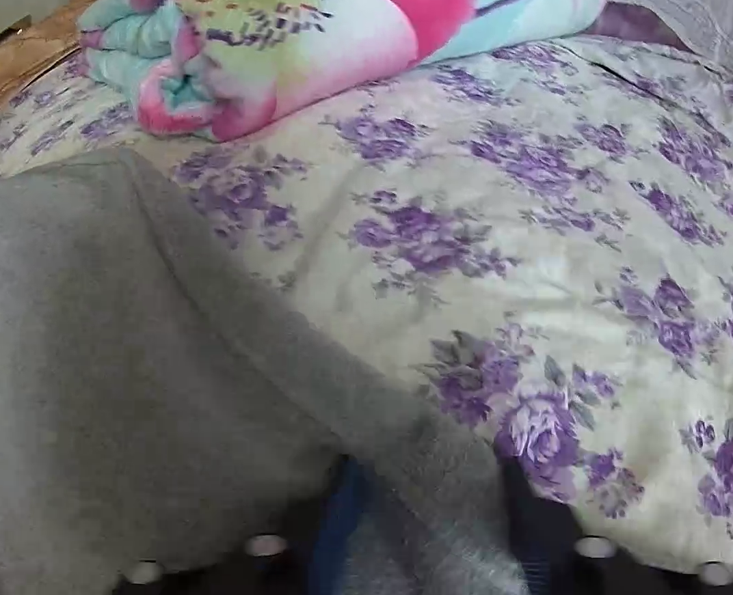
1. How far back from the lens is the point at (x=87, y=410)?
About 10.2 cm
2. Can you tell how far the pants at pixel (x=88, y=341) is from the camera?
About 11.4 cm
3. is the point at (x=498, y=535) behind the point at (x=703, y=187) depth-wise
No
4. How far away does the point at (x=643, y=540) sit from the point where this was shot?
About 8.0 cm
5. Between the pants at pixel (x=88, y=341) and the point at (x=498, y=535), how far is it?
About 13.2 cm
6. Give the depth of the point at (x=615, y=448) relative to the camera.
About 9.7 cm
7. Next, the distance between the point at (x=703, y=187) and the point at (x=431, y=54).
About 18.3 cm
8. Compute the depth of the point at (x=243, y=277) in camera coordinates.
About 13.4 cm
